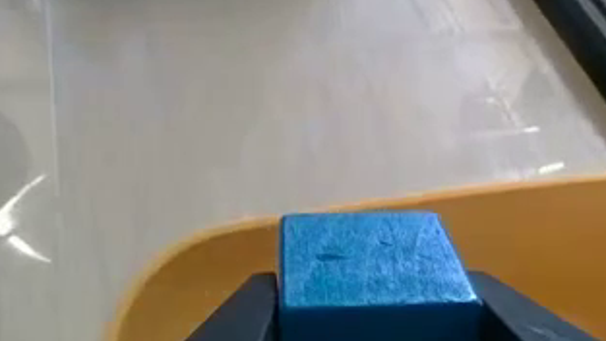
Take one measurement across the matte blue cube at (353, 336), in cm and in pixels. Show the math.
Real size ~ 2.9 cm
Endpoints: (279, 336), (477, 336)
Size in the image = 477 - 279 = 198 px
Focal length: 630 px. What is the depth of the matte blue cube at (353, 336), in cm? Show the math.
Distance from the camera = focal length * real size / size in the image = 630 * 2.9 / 198 = 9.2 cm
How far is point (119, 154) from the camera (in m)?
0.215
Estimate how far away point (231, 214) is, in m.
0.206
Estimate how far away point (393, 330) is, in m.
0.088
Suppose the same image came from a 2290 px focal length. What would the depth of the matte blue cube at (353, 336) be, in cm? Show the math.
Distance from the camera = focal length * real size / size in the image = 2290 * 2.9 / 198 = 33.5 cm
